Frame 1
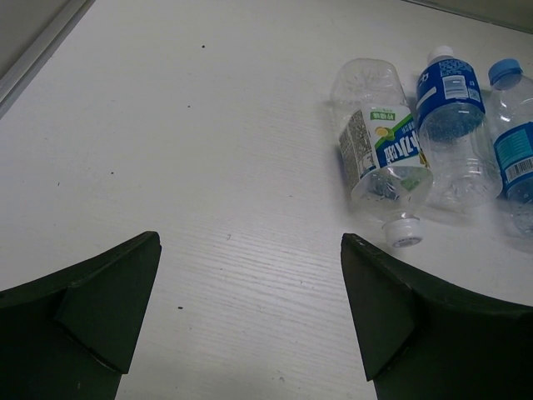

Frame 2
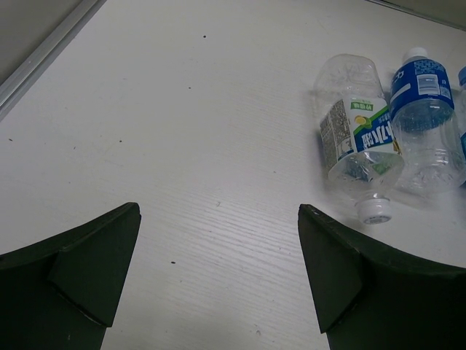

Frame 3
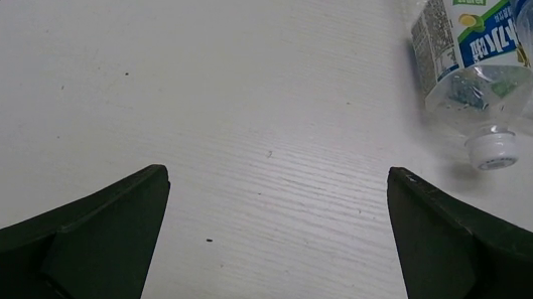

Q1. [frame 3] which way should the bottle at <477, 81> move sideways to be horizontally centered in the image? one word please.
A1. left

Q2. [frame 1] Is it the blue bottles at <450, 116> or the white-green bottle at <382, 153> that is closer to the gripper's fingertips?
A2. the white-green bottle

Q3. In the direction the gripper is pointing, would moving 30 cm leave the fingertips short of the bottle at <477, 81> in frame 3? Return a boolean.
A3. false

